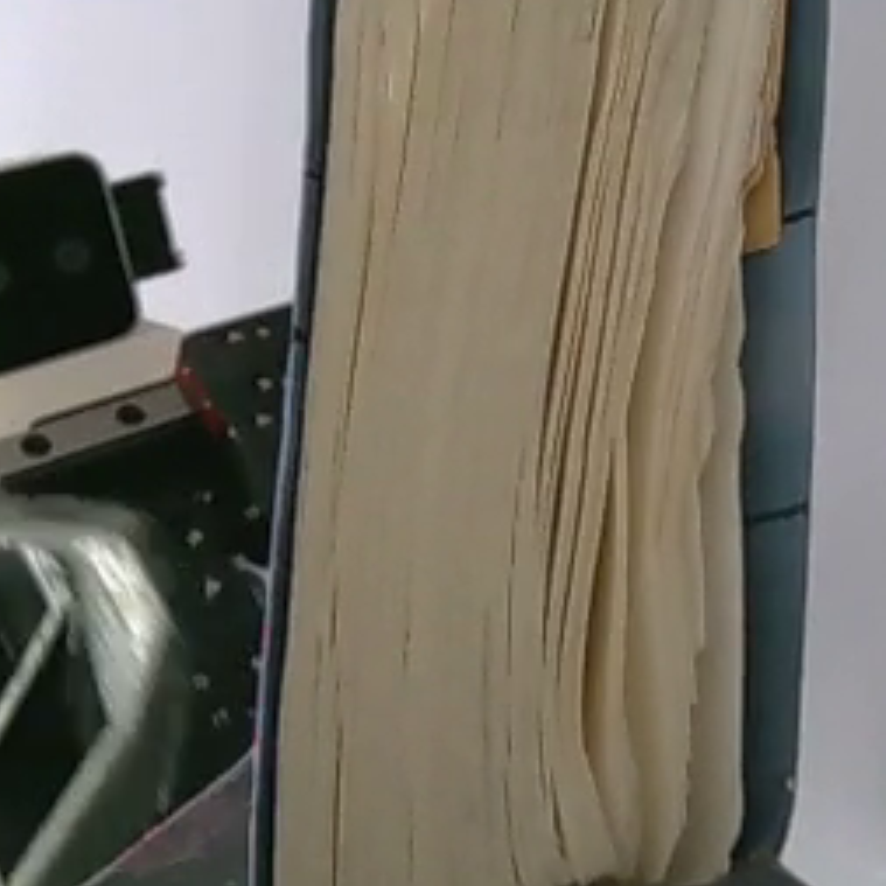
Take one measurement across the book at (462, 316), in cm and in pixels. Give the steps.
Physical size: about 2.9 cm
Opposite edges: (306, 307), (740, 332)
Size in the image = sqrt((740 - 306)^2 + (332 - 307)^2) = 435 px
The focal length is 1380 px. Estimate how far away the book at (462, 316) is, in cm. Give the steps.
Depth = focal length * physical size / size in the image = 1380 * 2.9 / 435 = 9.2 cm
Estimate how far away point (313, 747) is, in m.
0.08
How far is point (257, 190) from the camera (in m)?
0.84
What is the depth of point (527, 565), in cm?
8.5
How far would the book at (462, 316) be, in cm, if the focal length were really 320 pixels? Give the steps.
Depth = focal length * physical size / size in the image = 320 * 2.9 / 435 = 2.1 cm
